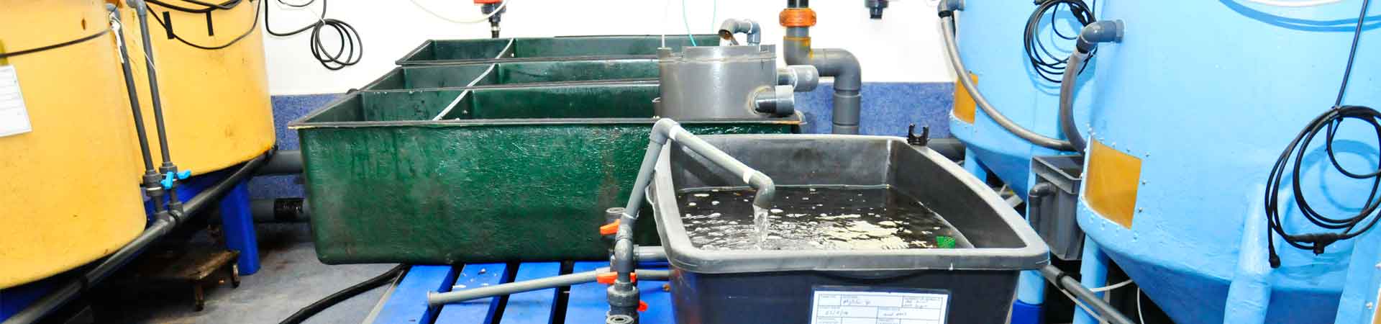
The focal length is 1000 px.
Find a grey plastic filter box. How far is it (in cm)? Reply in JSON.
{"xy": [1056, 204], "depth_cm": 309.4}
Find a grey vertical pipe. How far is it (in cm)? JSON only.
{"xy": [131, 91], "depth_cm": 306.8}
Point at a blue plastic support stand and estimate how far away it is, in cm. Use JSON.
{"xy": [241, 227], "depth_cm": 408.6}
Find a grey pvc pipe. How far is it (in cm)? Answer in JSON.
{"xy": [532, 287], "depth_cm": 259.0}
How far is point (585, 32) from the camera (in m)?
4.66
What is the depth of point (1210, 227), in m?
2.21
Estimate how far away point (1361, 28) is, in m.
1.95
